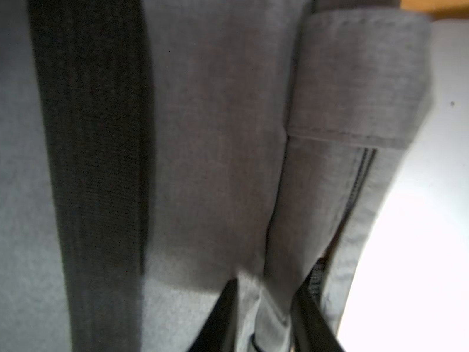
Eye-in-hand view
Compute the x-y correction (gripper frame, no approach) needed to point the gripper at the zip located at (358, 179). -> Right by 4.0 cm, up by 5.1 cm.
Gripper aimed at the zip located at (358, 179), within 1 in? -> No.
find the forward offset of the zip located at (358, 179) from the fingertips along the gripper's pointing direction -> About 0.9 cm.
